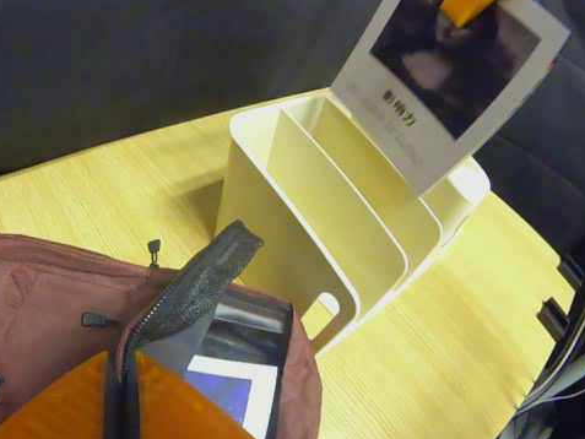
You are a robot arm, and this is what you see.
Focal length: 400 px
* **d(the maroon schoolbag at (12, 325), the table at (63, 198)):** 291 millimetres.
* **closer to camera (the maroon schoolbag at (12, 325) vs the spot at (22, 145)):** The maroon schoolbag at (12, 325).
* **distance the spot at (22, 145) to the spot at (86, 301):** 317 millimetres.
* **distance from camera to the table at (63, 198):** 491 millimetres.
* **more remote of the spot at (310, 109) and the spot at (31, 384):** The spot at (310, 109).
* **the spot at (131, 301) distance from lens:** 325 millimetres.
